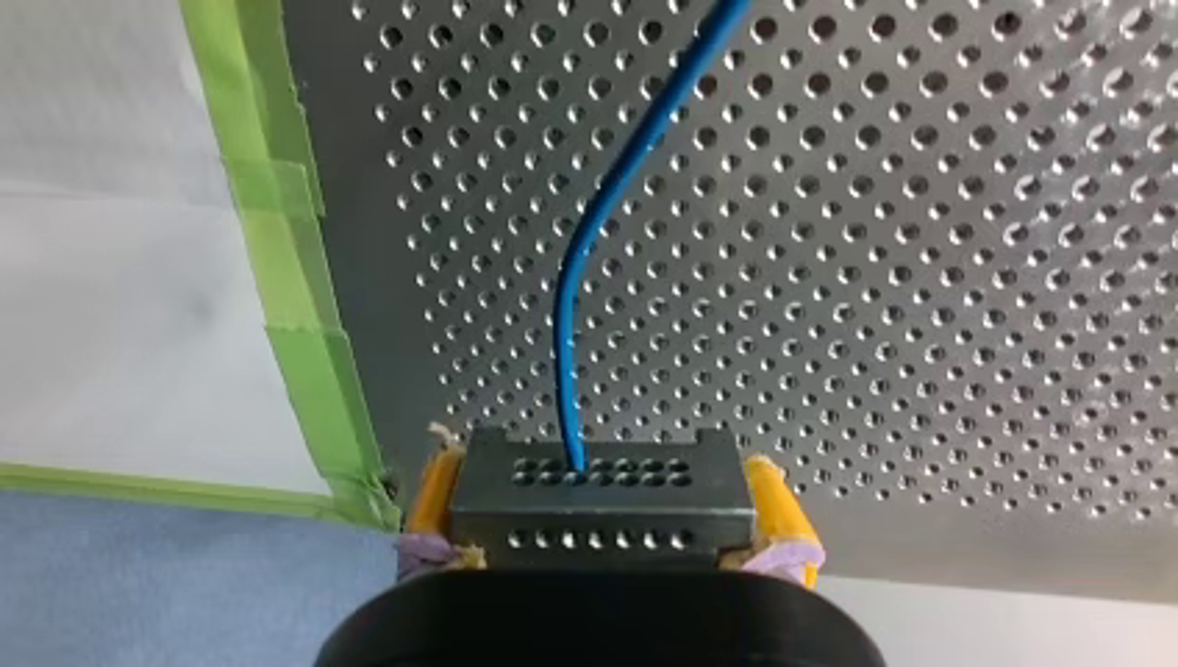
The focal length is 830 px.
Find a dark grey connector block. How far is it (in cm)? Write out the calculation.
Position in the image: (598, 490)
Endpoints: (451, 496), (751, 500)
Size in the image = √((751 − 451)² + (500 − 496)²) = 300 px
Physical size ≈ 4.4 cm
Depth = focal length × physical size / size in the image = 830 × 4.4 / 300 = 12.2 cm
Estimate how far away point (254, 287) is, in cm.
41.1
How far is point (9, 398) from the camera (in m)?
0.51
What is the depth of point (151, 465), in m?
0.52
